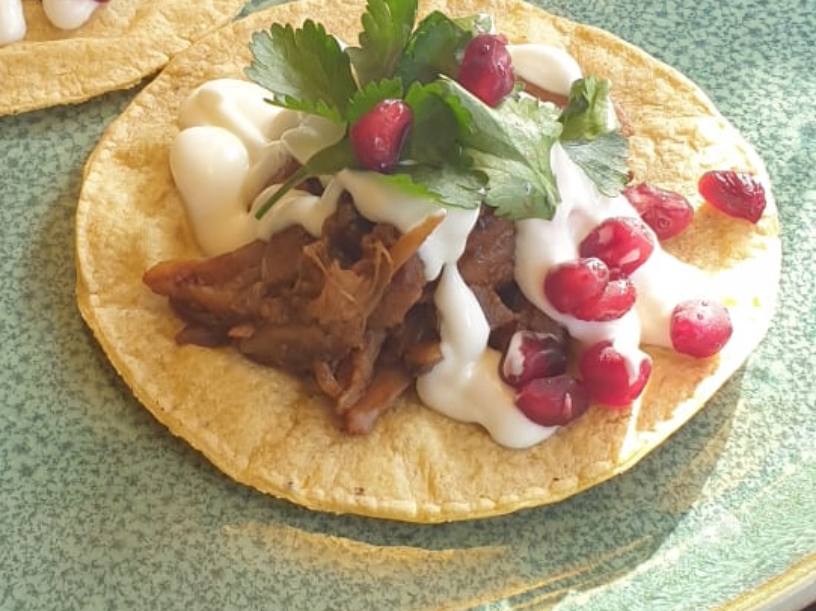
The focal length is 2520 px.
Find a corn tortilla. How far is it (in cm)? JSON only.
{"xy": [409, 432], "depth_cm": 41.7}
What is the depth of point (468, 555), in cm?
39.3
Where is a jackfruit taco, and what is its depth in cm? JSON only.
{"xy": [424, 254], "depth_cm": 41.8}
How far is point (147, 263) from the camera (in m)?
0.446
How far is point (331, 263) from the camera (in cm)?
42.4
